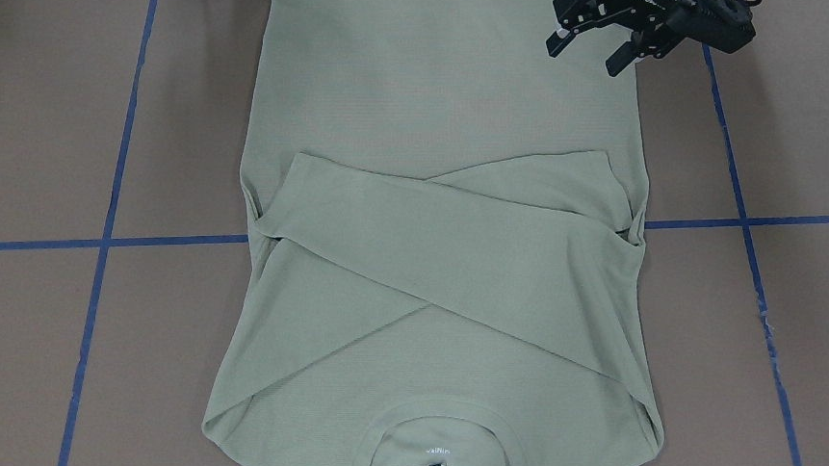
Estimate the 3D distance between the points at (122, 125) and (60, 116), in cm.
8.4
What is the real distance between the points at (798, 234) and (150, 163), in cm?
83.4
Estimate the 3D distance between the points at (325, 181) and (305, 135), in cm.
7.6
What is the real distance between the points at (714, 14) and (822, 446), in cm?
52.9
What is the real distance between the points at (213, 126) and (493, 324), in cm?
44.8
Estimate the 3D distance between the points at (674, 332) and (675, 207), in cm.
15.9
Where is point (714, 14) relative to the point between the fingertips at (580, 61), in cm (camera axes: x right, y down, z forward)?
8.5, -1.7, -16.6
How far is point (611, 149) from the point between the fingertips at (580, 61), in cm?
21.3
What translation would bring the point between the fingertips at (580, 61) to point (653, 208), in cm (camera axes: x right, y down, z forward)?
11.6, 17.1, 14.4
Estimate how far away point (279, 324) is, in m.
0.775
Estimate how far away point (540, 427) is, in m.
0.739
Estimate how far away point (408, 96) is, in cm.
91.0
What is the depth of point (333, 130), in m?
0.883
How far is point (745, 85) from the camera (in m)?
0.947
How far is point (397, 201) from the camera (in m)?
0.841
